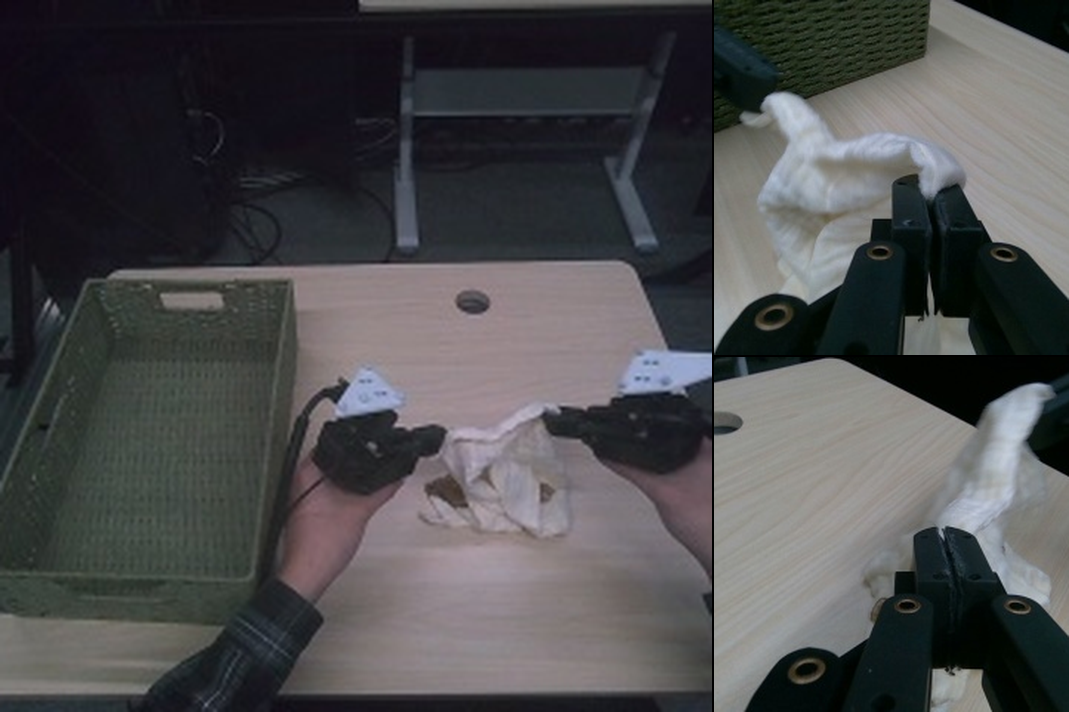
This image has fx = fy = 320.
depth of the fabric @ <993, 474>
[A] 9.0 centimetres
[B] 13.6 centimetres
[B] 13.6 centimetres

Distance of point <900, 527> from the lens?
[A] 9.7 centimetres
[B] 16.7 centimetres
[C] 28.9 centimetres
[C] 28.9 centimetres

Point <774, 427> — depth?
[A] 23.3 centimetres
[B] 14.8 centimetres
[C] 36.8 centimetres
[C] 36.8 centimetres

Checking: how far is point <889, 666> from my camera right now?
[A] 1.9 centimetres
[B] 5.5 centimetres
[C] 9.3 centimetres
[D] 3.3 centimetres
[B] 5.5 centimetres

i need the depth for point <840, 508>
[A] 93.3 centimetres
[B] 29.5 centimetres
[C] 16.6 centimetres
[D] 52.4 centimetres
[B] 29.5 centimetres

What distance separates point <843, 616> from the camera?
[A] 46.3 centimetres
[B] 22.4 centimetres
[B] 22.4 centimetres

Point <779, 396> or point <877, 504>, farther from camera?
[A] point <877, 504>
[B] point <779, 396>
[B] point <779, 396>

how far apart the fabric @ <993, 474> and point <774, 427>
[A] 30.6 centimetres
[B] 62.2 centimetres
[A] 30.6 centimetres

